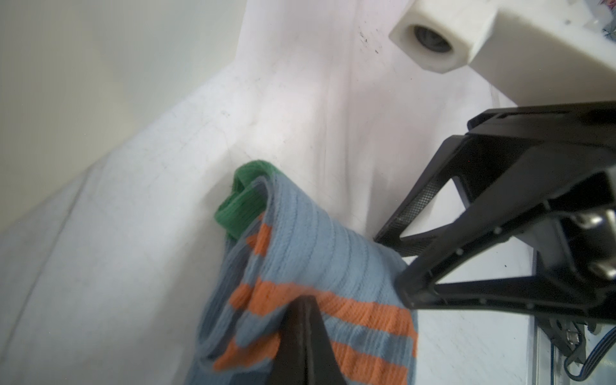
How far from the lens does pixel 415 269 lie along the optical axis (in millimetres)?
98

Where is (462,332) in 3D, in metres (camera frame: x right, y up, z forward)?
(0.116, -0.101, 0.159)

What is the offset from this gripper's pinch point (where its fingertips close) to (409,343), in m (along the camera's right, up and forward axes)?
(0.047, -0.014, 0.002)

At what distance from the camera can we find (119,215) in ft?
0.284

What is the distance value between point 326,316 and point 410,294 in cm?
4.2

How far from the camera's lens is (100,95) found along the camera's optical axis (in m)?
0.067

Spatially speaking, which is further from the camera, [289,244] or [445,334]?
[445,334]

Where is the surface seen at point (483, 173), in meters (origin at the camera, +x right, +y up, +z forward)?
(0.103, 0.007, 0.125)

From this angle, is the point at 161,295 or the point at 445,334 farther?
the point at 445,334

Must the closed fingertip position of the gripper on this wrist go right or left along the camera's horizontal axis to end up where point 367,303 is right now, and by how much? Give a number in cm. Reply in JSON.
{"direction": "right", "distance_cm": 2.8}

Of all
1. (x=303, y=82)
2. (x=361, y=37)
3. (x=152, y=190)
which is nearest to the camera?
(x=152, y=190)

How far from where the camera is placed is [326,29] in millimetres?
171

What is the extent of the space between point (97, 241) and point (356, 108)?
16.2cm

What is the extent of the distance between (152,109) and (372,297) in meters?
0.123

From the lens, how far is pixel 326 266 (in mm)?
85

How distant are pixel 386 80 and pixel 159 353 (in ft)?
0.735

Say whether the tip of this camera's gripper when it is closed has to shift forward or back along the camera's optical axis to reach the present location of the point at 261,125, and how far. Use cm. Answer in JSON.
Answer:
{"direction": "forward", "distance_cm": 3.0}

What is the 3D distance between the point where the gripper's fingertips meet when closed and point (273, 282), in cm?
3.3

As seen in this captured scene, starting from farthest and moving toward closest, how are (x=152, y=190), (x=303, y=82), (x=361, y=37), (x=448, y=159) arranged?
(x=361, y=37), (x=303, y=82), (x=448, y=159), (x=152, y=190)

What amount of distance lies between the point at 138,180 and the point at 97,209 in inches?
0.66

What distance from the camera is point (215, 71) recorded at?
116mm

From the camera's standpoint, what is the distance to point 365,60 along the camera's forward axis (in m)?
0.184

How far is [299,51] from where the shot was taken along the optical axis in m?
0.152

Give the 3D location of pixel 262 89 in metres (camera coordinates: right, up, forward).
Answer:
(-0.026, 0.055, 0.130)

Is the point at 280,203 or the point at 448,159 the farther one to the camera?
the point at 448,159

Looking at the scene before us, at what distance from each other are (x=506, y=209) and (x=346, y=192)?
78 millimetres

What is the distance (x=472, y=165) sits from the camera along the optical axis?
0.406 feet
